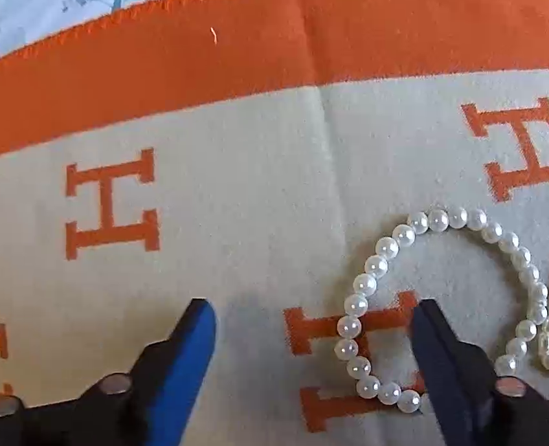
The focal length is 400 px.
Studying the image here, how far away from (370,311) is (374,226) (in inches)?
1.18

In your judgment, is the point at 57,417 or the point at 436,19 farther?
the point at 436,19

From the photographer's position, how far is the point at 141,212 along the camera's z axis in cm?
15.1

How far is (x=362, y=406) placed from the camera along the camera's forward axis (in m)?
0.121

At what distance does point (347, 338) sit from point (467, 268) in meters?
0.049

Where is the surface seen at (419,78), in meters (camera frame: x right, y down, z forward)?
(0.060, -0.060, 0.151)

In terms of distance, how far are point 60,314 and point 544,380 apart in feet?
0.621

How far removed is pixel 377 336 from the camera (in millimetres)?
127

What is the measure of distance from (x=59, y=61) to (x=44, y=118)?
3.7 centimetres

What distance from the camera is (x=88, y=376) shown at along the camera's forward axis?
136 mm

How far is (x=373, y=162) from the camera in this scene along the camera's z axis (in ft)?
0.470

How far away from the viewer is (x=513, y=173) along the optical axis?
13.4cm

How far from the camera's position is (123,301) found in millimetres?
142

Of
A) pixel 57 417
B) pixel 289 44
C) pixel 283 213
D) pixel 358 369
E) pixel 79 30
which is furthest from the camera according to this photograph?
pixel 79 30

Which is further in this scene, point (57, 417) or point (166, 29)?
point (166, 29)

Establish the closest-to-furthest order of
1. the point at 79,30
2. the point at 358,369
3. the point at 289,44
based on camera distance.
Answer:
the point at 358,369, the point at 289,44, the point at 79,30

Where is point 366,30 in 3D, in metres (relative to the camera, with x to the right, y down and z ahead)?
(0.040, -0.086, 0.161)

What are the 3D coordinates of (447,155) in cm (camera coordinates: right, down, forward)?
(6.6, -2.5, 14.0)

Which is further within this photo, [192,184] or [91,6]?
[91,6]

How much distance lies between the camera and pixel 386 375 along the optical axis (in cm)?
12.3

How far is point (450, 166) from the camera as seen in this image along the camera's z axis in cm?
13.9

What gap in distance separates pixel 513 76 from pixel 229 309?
0.155 m

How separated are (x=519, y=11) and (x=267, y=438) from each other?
225 mm
